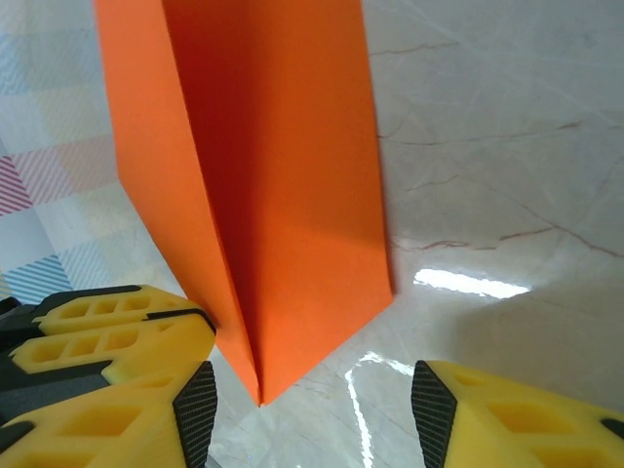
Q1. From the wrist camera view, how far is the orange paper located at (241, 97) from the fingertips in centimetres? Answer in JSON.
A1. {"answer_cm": 7.7}

